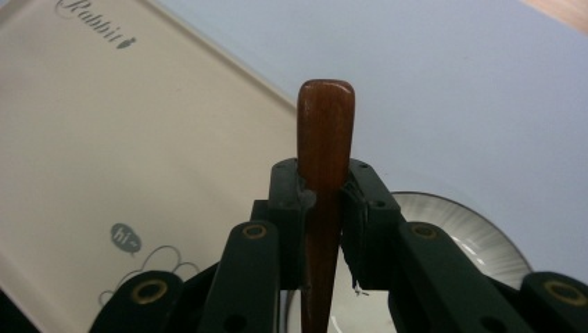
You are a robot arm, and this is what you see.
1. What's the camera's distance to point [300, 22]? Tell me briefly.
11.9 inches or so.
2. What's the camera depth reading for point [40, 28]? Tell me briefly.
Its depth is about 12.2 inches.
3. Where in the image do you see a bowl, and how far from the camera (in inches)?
[479, 240], 8.6 inches
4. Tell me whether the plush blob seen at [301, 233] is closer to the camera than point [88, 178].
I can't spot any plush blob.
